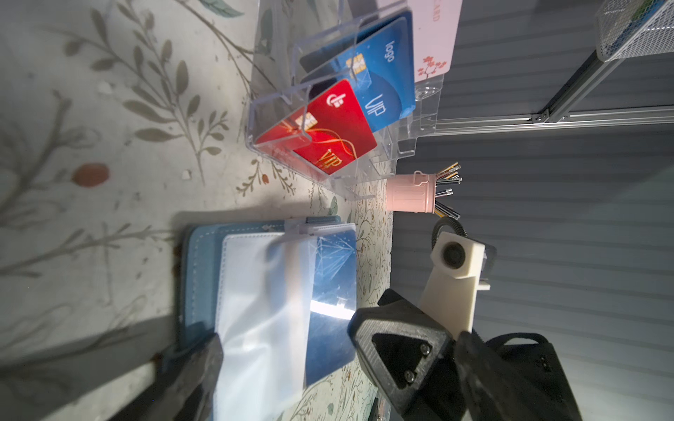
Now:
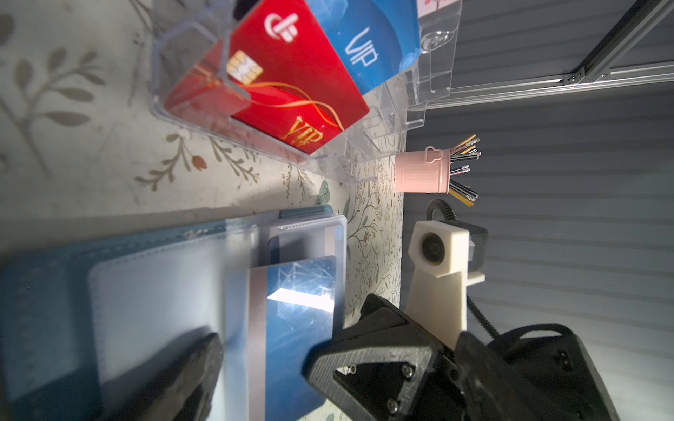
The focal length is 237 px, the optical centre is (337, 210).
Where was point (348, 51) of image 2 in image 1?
[367, 107]
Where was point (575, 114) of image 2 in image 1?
[542, 148]
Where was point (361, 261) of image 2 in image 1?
[358, 270]
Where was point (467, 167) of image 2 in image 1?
[450, 191]
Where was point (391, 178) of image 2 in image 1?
[383, 198]
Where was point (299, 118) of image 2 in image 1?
[329, 150]
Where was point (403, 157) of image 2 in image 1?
[393, 180]
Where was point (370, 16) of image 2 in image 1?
[383, 88]
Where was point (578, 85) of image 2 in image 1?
[544, 124]
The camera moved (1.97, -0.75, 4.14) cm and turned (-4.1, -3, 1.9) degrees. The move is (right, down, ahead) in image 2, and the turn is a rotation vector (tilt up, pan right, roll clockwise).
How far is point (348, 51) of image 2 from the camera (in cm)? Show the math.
Same point in image 1: (367, 107)
Lens distortion: small, but non-square pixels can throw off triangulation
Estimated depth: about 10.5 cm
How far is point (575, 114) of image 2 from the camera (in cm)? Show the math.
Same point in image 1: (542, 148)
Lens distortion: small
Corrected for the turn = (542, 148) rotated by (4.1, 3, -1.9) degrees = (567, 118)
Disparity in x = 567 - 575 = -8 px, too small to triangulate
Estimated depth: about 62.7 cm
